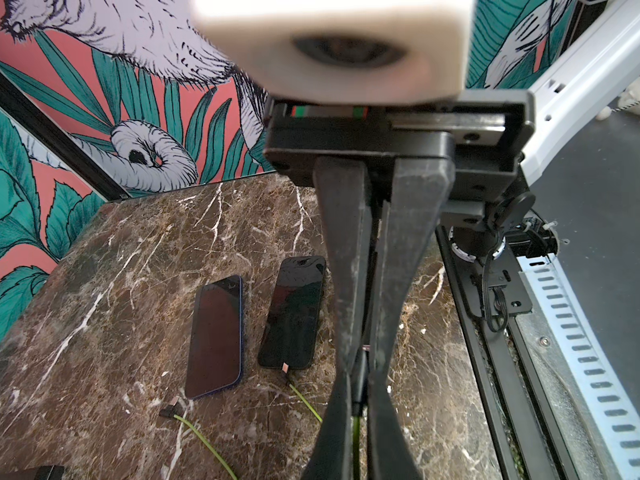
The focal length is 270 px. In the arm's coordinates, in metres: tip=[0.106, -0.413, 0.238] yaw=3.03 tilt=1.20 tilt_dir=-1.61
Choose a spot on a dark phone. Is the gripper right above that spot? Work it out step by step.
Dark phone: pixel (287, 345)
Where the gripper would land: (405, 448)
Gap right in the image ≈ -0.135 m
Gap up in the image ≈ 0.099 m
Image right, in the arm's axes = (cos(yaw), sin(yaw)) = (cos(3.03), sin(3.03)) = (-0.994, 0.111)
Image up, in the arm's axes = (-sin(yaw), cos(yaw)) = (-0.111, -0.994)
Move = gap right × image right + gap up × image up = -0.135 × (-0.994, 0.111) + 0.099 × (-0.111, -0.994) = (0.123, -0.113) m
New position = tip + move = (0.106, -0.413) + (0.123, -0.113) = (0.229, -0.526) m
Distance to move = √(0.123² + (-0.113)²) = 0.167 m
Lined up (within 0.02 m)? 0.167 ≥ 0.02, so no
